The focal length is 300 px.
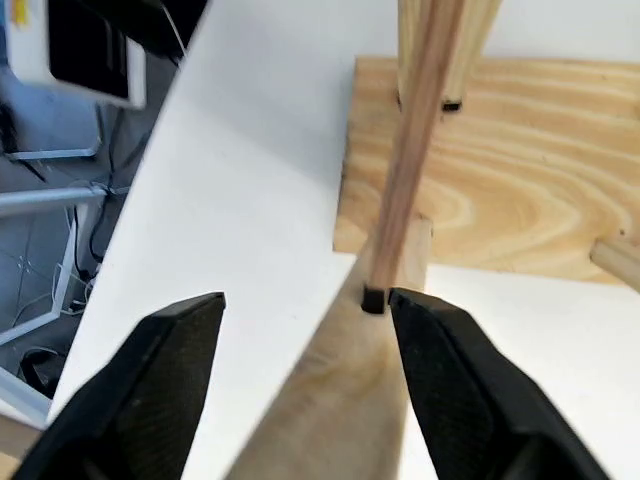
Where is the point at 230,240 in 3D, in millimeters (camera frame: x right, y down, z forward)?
(-72, -23, 262)

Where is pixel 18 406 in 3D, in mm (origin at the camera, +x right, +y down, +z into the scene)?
(-419, 196, 420)

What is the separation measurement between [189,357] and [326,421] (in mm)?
43

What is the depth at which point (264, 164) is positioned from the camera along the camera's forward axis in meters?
0.239

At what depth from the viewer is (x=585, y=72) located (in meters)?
0.176

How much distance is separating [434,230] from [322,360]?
0.494ft

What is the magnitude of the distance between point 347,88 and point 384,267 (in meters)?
0.161

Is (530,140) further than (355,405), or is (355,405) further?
(530,140)

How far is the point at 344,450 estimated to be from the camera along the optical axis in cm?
8.4

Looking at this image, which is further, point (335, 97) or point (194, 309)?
point (335, 97)

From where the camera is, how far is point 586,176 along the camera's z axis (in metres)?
0.187

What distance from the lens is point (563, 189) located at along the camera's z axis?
7.55 inches

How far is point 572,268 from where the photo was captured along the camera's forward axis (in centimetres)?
20.1

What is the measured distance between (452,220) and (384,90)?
10.0 cm

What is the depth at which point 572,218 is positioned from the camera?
7.64 inches

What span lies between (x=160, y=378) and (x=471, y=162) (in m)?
0.214

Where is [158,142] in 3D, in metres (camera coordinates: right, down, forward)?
(-0.132, -0.106, 0.258)

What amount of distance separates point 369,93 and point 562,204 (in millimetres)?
145

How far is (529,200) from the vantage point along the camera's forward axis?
0.648ft

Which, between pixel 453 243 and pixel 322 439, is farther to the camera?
pixel 453 243

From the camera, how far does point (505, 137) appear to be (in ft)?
0.635
